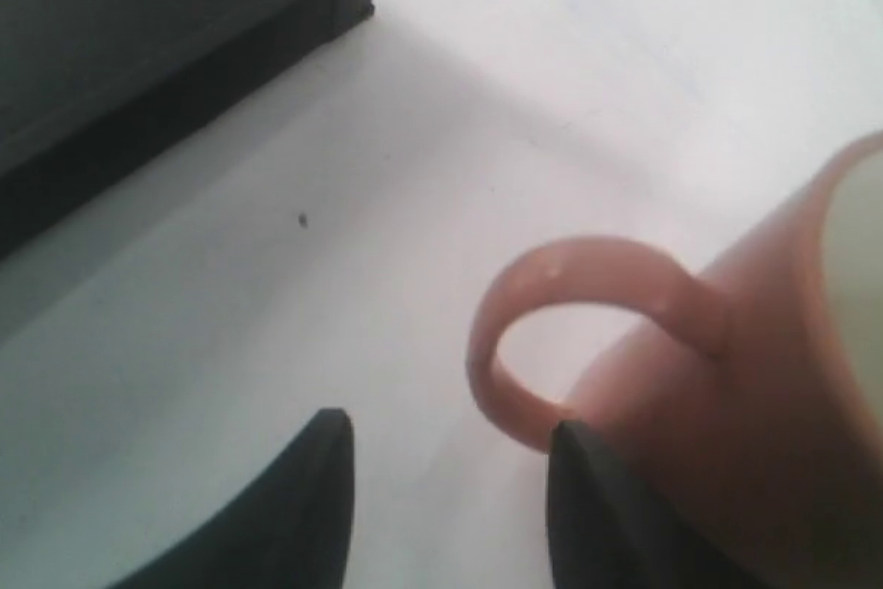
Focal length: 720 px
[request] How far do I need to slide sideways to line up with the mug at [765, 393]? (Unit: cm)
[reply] right: 3.8 centimeters
